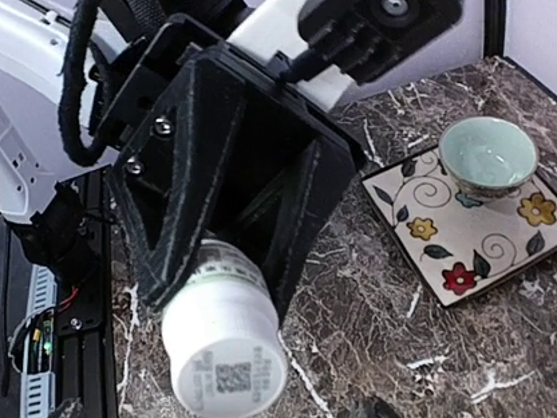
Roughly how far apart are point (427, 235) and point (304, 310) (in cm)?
16.2

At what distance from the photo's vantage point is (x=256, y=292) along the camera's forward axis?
0.112 m

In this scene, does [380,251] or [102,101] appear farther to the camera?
[380,251]

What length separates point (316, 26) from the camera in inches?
5.46

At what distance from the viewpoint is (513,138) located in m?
0.501

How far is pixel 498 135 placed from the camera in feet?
1.687

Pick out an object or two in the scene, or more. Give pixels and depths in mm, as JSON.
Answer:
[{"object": "floral square plate", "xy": [474, 232], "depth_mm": 494}, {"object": "pale teal bowl", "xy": [488, 154], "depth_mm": 520}]

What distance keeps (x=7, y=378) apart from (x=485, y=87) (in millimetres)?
804

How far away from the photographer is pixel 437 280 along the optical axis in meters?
0.461

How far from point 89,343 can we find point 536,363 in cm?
49.1

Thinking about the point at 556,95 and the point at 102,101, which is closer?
the point at 102,101

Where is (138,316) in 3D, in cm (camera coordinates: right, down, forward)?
(-16.3, 12.9, 51.6)

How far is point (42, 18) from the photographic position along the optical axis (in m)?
0.265

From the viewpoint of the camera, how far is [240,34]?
171 millimetres

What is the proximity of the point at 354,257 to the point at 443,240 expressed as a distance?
0.343 ft

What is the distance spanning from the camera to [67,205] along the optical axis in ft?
1.606

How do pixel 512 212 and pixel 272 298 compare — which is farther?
pixel 512 212

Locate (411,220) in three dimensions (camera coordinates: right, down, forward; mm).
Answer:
(156, 14, 523)
